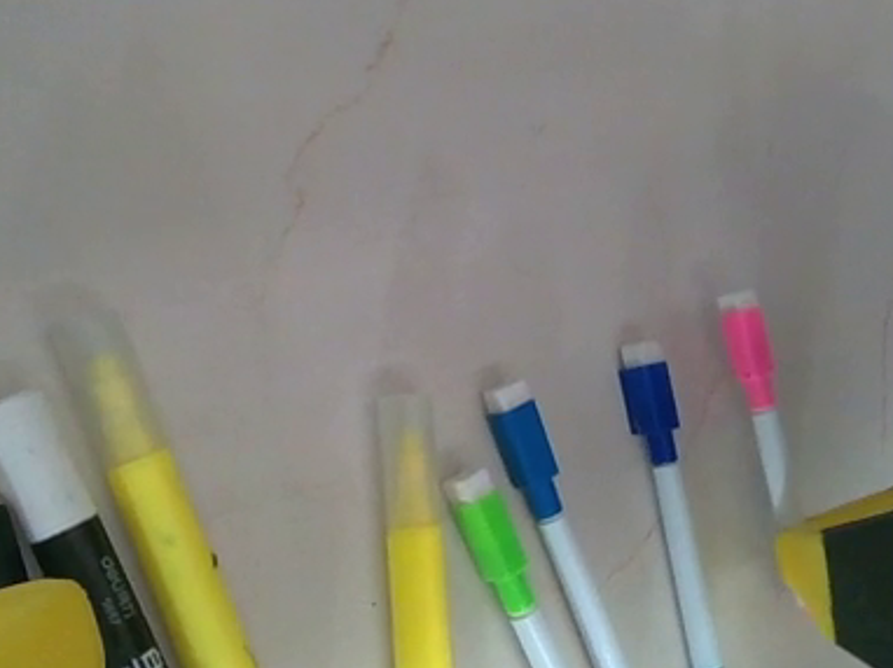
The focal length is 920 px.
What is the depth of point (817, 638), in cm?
33.4
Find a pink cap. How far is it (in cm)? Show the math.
Position in the image: (744, 330)
Edges: (736, 295), (764, 409)
Size in the image = √((764 − 736)² + (409 − 295)²) = 117 px
Real size ≈ 4.3 cm
Distance from the camera = focal length × real size ÷ size in the image = 920 × 4.3 ÷ 117 = 33.8 cm
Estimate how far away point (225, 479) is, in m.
0.229
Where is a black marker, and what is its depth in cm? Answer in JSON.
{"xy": [17, 437], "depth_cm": 19.5}
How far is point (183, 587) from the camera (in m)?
0.206
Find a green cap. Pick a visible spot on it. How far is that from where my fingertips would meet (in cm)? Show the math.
Where the fingertips would meet: at (514, 625), depth ≈ 9.4 cm
Green cap: at (480, 508), depth ≈ 25.6 cm
Ahead = object depth − fingertip depth = 25.6 − 9.4 = 16.2 cm
Right of the fingertips ≈ -0.7 cm
Down from the fingertips ≈ 2.8 cm
Straight-line distance = √(ahead² + right² + down²) = √(16.2² + (-0.7)² + 2.8²) = 16.5 cm
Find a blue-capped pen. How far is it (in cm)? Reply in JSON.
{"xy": [641, 372], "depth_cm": 30.4}
